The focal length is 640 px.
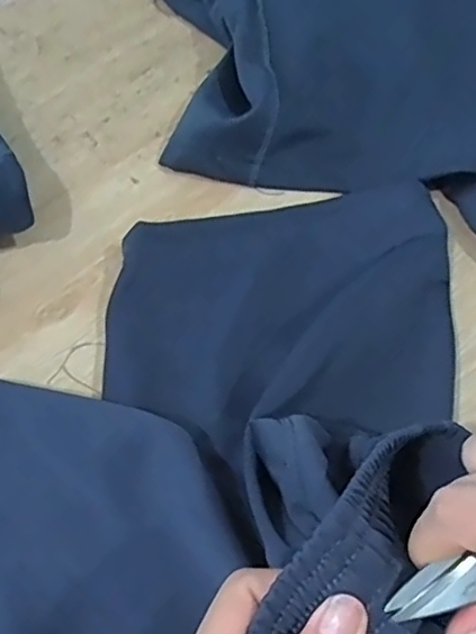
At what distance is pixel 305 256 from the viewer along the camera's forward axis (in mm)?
418

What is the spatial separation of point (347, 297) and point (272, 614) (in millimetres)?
233

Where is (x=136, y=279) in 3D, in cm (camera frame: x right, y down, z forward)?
(-6.2, -2.3, 39.4)

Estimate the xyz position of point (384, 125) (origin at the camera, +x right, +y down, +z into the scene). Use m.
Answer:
(0.099, -0.129, 0.457)

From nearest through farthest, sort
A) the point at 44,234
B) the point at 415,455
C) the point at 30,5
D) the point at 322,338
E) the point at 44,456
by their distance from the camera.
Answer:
the point at 415,455
the point at 44,456
the point at 322,338
the point at 44,234
the point at 30,5

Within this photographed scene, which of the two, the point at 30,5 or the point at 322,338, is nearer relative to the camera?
the point at 322,338

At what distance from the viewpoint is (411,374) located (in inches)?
14.58

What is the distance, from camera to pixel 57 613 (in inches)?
12.13

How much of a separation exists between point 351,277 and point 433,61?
0.171 m

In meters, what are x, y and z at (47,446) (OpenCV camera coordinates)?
(-0.105, 0.072, 0.345)

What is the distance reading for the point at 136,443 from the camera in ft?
1.101

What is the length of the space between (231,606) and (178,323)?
205 mm

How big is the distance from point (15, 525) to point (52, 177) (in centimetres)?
25.0

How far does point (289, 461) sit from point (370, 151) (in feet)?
0.874

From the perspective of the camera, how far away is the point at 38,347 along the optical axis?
1.296 feet

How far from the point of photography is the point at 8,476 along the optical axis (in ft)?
1.119

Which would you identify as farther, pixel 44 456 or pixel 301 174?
pixel 301 174

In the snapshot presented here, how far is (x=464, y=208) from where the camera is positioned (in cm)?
44.5

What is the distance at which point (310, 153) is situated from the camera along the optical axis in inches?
18.14

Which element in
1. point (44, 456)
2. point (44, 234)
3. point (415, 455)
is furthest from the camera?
point (44, 234)

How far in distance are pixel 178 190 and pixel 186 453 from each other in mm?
208

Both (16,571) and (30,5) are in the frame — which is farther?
(30,5)

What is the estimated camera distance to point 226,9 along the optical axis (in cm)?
50.1
